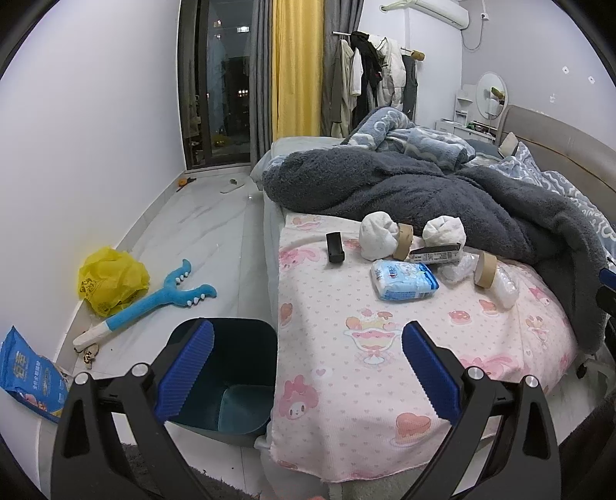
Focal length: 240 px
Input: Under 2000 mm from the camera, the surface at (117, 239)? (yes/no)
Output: yes
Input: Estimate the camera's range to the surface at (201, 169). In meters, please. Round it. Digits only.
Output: 2.10
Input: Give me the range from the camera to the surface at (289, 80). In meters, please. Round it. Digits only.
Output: 1.56
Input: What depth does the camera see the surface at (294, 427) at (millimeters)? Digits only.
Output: 189
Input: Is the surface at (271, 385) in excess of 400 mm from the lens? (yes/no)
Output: yes
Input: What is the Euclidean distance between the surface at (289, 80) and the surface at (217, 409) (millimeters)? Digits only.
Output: 2123
